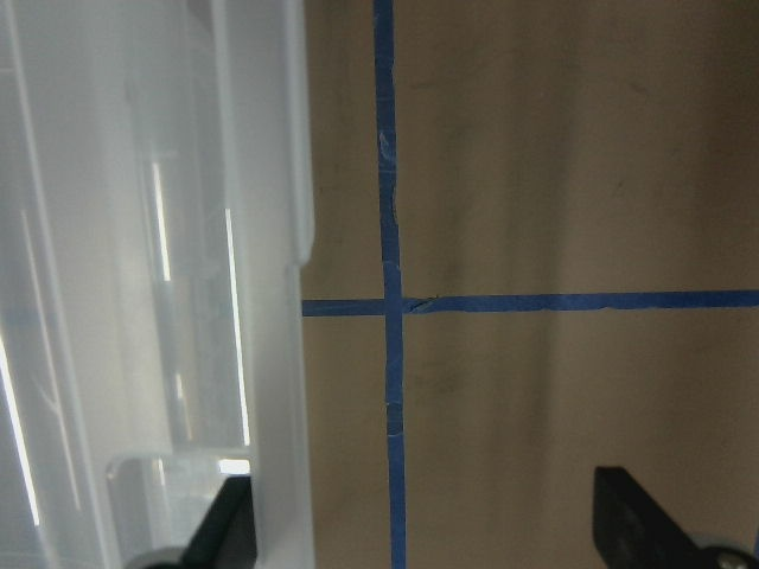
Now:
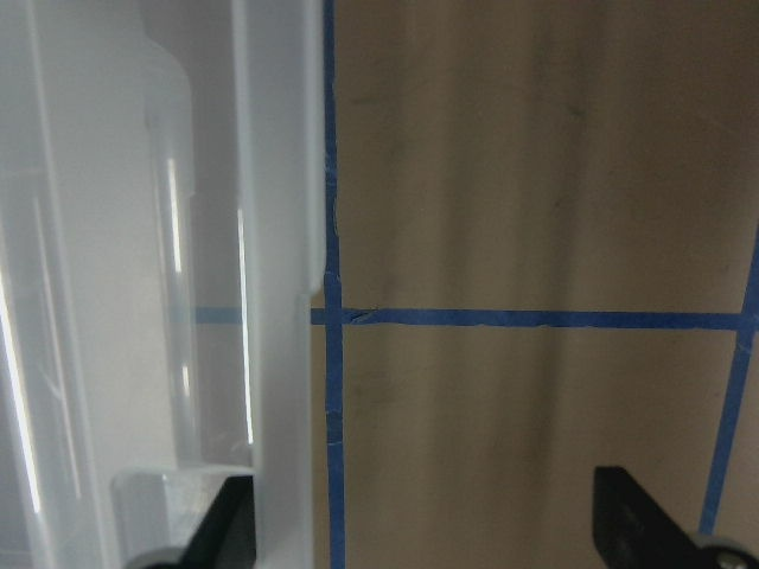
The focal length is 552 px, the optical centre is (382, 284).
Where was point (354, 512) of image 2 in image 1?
[414, 503]
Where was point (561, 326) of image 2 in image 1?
[624, 308]
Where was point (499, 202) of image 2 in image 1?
[562, 184]
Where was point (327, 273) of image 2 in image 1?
[387, 262]
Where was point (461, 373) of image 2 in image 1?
[523, 360]
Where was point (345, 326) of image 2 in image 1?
[405, 316]
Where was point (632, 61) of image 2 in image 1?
[696, 35]
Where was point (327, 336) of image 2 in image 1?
[387, 326]
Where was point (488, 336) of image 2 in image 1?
[550, 320]
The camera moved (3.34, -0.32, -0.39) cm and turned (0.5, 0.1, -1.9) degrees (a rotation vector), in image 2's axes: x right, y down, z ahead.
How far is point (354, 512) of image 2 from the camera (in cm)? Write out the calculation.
In image 1: (414, 503)
Lens distortion: small
Without the rotation = (414, 503) rotated by (-0.5, -0.1, 1.9) degrees = (406, 510)
Shift in x = 406 - 354 = 52 px
Pixels from centre = 406 - 382 = 24 px
Depth = (focal length × move right - pixels from centre × move ahead) / shift = (552 × 3.34 - 24 × (-0.39)) / 52 = (1843.68 - (-9.36)) / 52 = 1853.04 / 52 = 35.6 cm
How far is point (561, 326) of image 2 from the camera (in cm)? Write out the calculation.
In image 1: (624, 308)
Lens distortion: small
Without the rotation = (624, 308) rotated by (-0.5, -0.1, 1.9) degrees = (622, 321)
Shift in x = 622 - 561 = 61 px
Pixels from centre = 622 - 382 = 240 px
Depth = (focal length × move right - pixels from centre × move ahead) / shift = (552 × 3.34 - 240 × (-0.39)) / 61 = (1843.68 - (-93.6)) / 61 = 1937.28 / 61 = 31.8 cm
